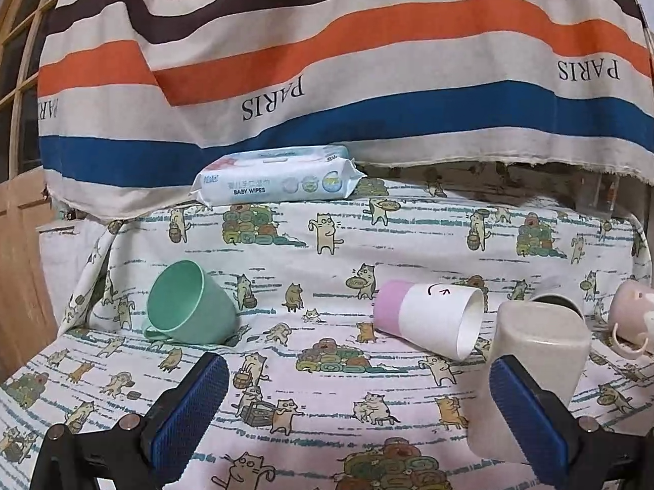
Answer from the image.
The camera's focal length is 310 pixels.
Prompt: Gust hitting the pink-and-white cup on its outward-facing side: would it move left or right in the photo?
a: left
b: right
Response: a

Prompt: From which side should air be blown at the pink-and-white cup to move it away from the photo's middle, left or right?
a: right
b: left
Response: b

